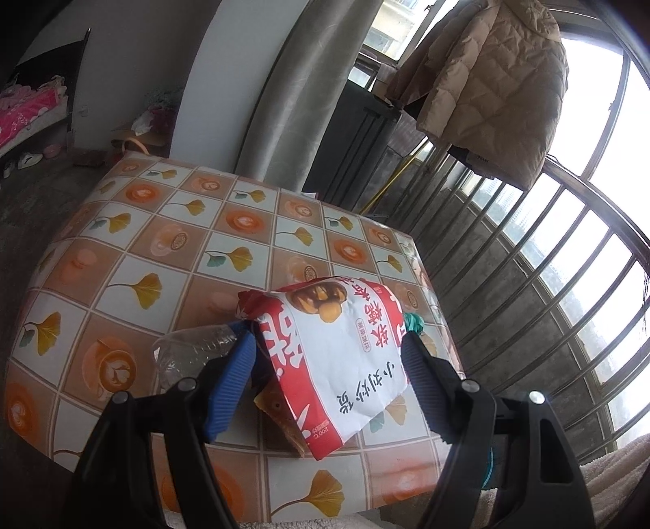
Camera distance of the green cap at (414, 322)? 29 cm.
Camera distance of the grey curtain at (300, 94)? 67 cm.
Camera distance of the metal railing at (530, 280)? 72 cm.
Camera distance of the spot at pixel (373, 70)? 103 cm.
